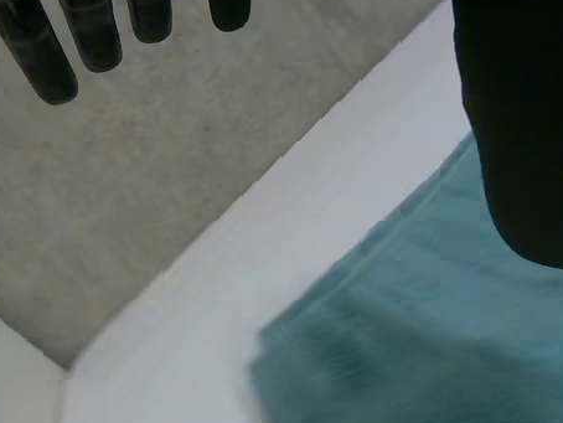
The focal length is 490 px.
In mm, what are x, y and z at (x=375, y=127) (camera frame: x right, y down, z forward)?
(103, -94, 551)

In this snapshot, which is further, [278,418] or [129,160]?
[129,160]

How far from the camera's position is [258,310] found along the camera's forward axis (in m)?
0.43

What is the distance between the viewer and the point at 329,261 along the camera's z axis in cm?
41.3

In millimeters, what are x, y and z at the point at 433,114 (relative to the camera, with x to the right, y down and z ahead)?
(148, -95, 487)

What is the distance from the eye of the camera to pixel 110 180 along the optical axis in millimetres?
610

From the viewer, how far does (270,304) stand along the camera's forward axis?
42.1 cm

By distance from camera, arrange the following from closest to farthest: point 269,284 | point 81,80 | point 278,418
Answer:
point 278,418 → point 269,284 → point 81,80

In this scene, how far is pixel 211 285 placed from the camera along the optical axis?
52.0 cm

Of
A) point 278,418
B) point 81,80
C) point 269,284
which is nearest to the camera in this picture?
point 278,418

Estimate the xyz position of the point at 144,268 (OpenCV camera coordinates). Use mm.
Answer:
(-184, 77, 644)

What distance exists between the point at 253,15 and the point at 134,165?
9.85 inches

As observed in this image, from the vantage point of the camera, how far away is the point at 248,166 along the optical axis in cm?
66.5

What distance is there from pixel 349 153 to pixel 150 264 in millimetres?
301

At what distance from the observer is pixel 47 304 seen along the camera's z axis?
61.3 cm

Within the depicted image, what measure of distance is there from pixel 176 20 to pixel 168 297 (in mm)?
344

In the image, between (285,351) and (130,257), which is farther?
(130,257)

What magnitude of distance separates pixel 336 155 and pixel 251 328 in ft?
0.78

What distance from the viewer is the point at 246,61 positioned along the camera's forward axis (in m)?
0.64

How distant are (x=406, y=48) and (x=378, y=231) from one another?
1.207 ft

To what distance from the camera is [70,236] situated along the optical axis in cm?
60.6

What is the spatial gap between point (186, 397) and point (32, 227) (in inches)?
13.22

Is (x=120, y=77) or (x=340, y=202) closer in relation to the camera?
(x=340, y=202)
